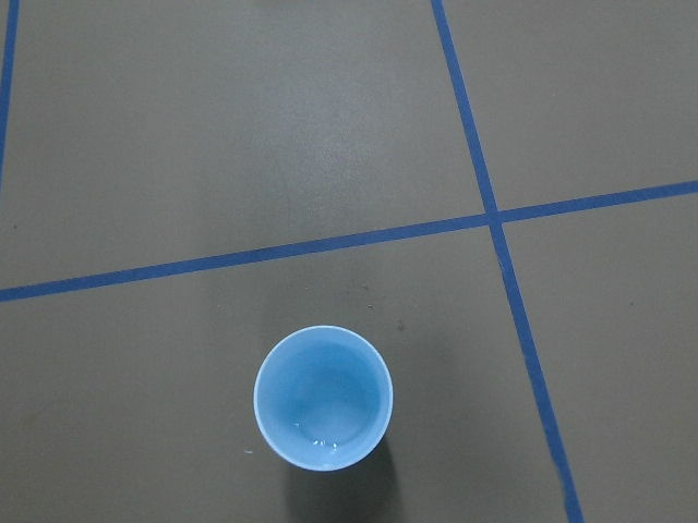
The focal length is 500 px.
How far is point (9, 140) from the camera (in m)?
0.424
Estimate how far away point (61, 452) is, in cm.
34.4
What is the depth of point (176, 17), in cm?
46.0
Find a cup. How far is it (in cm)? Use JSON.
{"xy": [323, 386], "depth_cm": 34.7}
